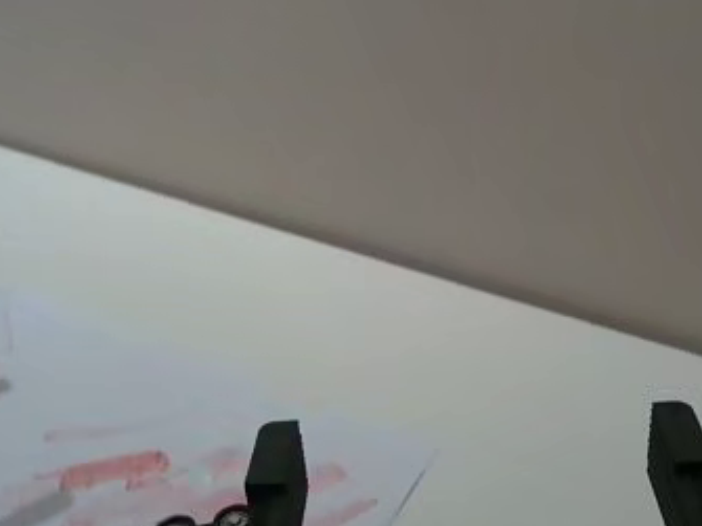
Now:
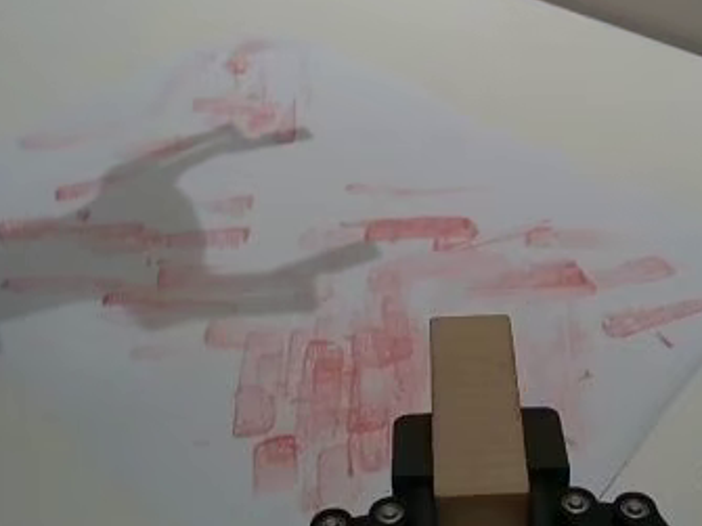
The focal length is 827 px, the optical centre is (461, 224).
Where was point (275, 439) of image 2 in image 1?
out of view
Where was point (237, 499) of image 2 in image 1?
out of view
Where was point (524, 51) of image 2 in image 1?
[223, 273]
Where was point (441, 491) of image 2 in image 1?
out of view
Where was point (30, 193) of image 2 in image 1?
out of view
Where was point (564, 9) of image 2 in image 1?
[262, 225]
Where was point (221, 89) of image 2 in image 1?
out of view
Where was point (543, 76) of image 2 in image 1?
[239, 297]
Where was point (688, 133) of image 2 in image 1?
[364, 338]
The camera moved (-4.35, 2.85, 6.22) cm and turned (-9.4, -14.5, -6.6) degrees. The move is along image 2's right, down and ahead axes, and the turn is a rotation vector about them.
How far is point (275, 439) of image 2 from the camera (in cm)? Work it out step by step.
In image 1: out of view, so can't triangulate
Depth: about 23.1 cm
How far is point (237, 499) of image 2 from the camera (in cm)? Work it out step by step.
In image 1: out of view, so can't triangulate
Depth: about 21.6 cm
